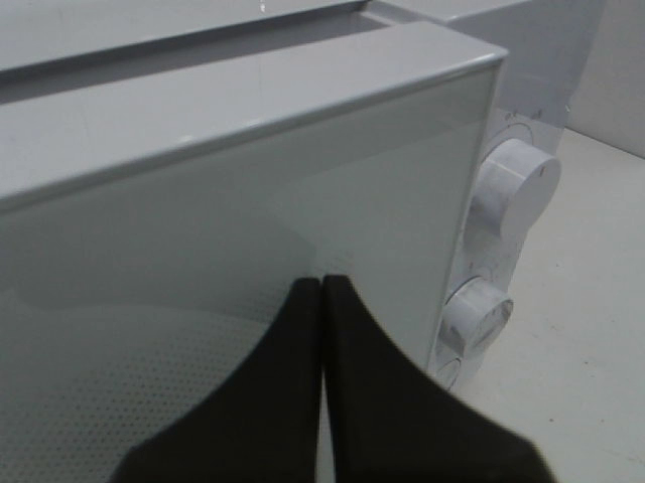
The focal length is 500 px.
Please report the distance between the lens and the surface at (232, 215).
10.7 centimeters
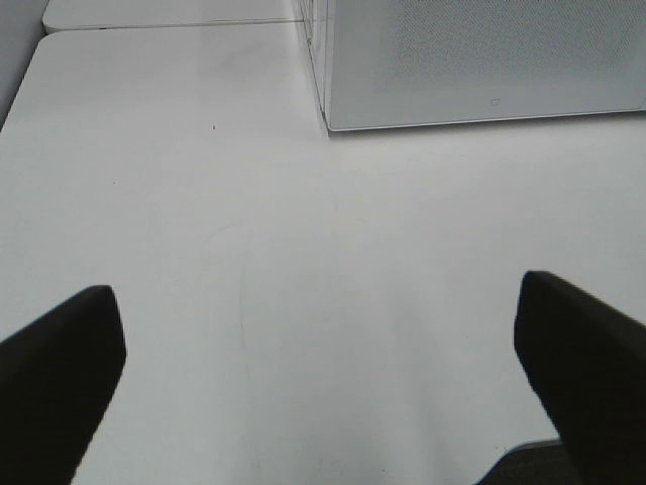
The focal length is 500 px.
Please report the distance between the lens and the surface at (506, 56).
47.7 centimeters
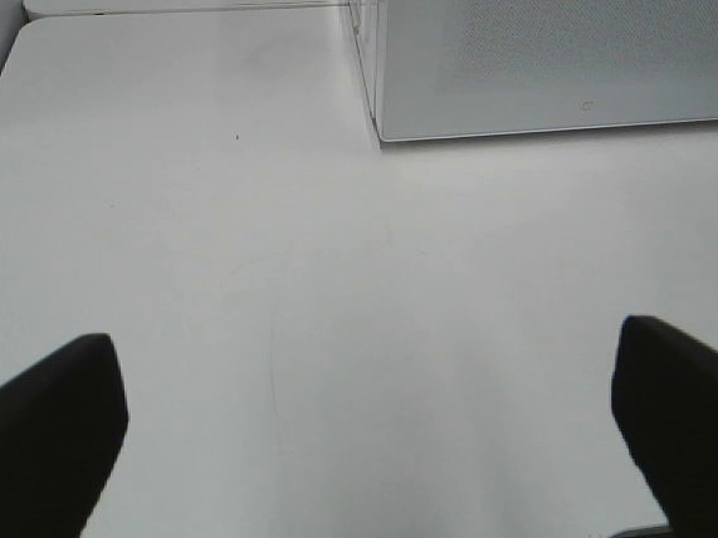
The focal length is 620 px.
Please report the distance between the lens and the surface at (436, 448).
36.4 centimeters
